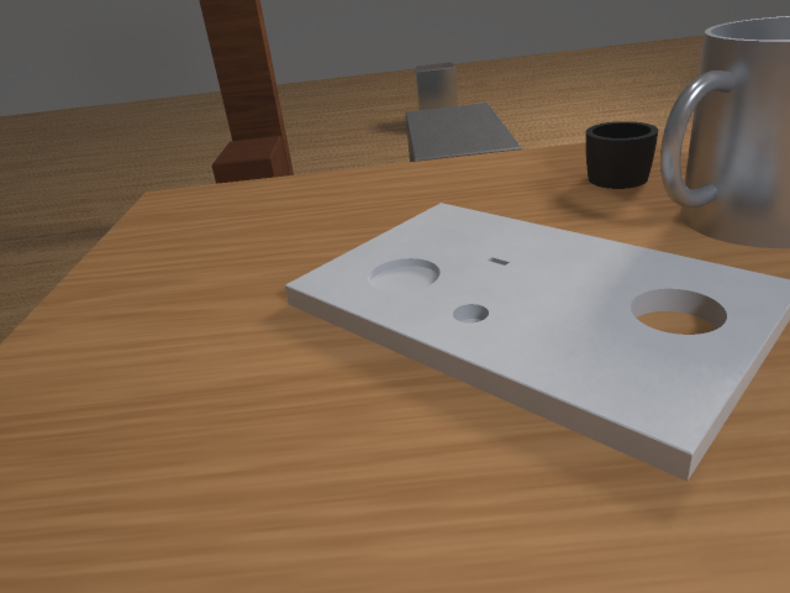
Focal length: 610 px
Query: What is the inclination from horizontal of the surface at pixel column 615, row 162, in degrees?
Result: 85
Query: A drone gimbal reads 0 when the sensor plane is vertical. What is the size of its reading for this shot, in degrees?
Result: 29
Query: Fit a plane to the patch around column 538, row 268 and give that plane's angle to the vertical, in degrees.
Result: 90
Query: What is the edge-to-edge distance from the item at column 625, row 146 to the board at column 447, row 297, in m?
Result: 0.10
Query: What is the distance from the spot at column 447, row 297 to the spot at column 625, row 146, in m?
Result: 0.20
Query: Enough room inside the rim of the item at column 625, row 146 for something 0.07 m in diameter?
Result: No.
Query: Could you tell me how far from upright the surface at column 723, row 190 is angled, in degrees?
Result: 0
